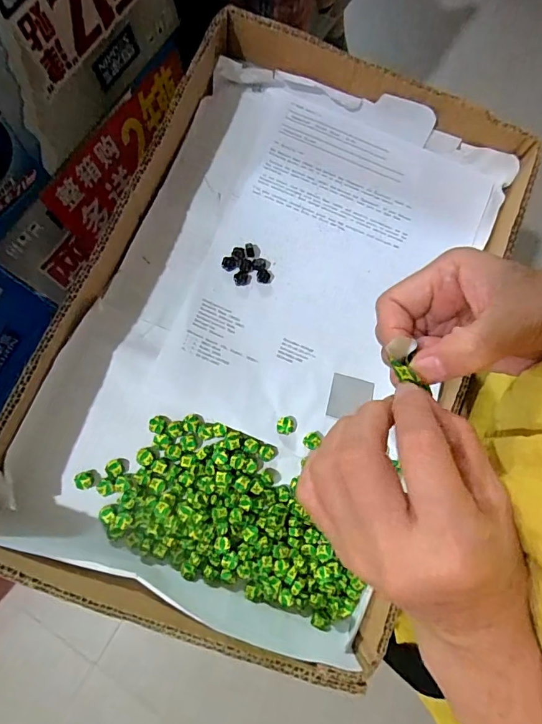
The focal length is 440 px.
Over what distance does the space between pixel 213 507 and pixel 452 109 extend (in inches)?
14.56

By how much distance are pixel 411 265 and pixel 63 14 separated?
324 millimetres

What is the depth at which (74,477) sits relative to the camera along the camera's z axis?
1.078 ft

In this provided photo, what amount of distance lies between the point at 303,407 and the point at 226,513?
0.099 meters

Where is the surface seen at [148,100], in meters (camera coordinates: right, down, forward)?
(-0.122, -0.259, 0.435)

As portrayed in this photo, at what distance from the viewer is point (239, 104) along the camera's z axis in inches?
15.59

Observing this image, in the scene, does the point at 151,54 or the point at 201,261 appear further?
the point at 151,54

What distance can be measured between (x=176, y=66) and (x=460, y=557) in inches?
19.59

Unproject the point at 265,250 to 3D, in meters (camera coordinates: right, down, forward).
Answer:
(-0.005, -0.095, 0.374)

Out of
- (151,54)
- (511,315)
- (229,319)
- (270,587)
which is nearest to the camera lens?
(511,315)

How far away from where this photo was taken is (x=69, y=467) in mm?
332

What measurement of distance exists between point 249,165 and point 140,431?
0.797 feet

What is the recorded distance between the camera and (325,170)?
0.390 meters

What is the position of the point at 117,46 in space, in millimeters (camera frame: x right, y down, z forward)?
(-131, -268, 373)

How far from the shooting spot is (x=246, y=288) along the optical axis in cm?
37.0

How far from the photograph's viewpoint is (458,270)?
0.216m

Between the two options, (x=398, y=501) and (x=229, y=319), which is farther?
(x=229, y=319)

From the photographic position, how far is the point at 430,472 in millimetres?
163

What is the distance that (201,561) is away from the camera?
0.322 meters

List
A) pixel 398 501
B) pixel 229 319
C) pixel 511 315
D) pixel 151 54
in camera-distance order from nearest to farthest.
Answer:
pixel 398 501, pixel 511 315, pixel 229 319, pixel 151 54

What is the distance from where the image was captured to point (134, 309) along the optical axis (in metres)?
0.355

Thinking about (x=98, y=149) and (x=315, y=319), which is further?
(x=98, y=149)

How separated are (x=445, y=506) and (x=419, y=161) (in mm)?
342
